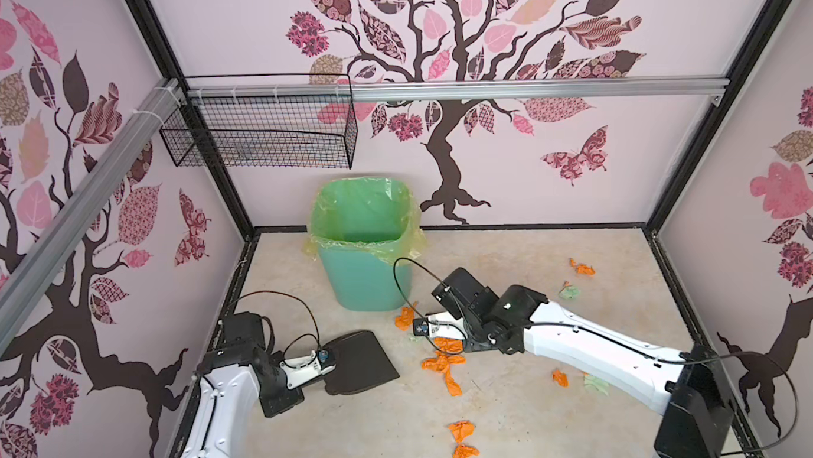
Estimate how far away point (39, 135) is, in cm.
61.4
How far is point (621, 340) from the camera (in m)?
0.512
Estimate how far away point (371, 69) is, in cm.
92.3
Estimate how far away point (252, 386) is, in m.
0.576
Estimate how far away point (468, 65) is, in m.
0.923
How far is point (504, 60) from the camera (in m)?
0.913
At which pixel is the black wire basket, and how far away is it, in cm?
(319, 132), 81.9 cm
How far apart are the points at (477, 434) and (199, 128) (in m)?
0.911
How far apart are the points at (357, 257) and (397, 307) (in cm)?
23.2
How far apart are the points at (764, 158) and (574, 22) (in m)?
0.465
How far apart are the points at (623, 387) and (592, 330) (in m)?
0.075
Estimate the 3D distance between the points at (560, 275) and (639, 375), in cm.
67.1
